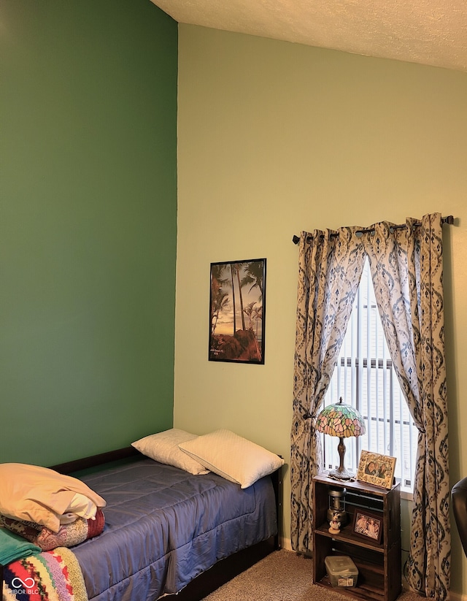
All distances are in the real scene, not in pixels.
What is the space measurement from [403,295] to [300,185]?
1047 mm

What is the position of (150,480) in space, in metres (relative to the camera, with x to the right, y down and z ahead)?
(-0.51, 1.10, 3.06)

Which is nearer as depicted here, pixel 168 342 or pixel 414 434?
pixel 414 434

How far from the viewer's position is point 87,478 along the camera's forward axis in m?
3.10

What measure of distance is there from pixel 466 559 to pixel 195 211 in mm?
2878

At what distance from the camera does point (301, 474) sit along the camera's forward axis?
315cm

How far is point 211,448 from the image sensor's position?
321 centimetres

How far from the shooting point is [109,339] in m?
3.45

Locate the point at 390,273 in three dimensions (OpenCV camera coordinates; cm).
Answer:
(91, -16, 290)

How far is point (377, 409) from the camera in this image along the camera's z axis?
3039 millimetres

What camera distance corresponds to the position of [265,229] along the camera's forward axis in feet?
11.6

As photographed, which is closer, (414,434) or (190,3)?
(414,434)

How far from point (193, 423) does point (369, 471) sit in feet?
4.80

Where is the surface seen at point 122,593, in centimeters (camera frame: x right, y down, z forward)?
(-50, 132, 225)

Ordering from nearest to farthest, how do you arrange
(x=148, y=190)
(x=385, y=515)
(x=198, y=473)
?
(x=385, y=515)
(x=198, y=473)
(x=148, y=190)

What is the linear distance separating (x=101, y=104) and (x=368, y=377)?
255 centimetres

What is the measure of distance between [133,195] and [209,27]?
4.76 feet

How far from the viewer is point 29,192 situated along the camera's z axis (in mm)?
2975

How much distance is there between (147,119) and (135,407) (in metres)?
2.16

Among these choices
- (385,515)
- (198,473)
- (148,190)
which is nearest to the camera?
(385,515)

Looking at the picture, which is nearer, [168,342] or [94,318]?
[94,318]

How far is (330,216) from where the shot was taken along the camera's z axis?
323cm

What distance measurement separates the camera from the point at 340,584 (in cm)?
279
